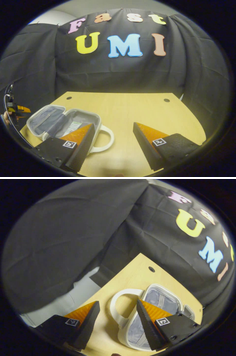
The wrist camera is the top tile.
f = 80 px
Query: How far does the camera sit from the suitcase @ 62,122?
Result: Its depth is about 0.28 m.
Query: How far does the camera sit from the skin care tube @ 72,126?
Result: Its depth is about 0.31 m.
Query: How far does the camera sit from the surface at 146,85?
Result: Its depth is about 0.83 m.
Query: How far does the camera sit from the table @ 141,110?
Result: Its depth is about 0.48 m.
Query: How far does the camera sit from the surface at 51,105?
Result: Its depth is about 0.36 m.
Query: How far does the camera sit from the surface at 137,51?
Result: Its depth is about 0.72 m.
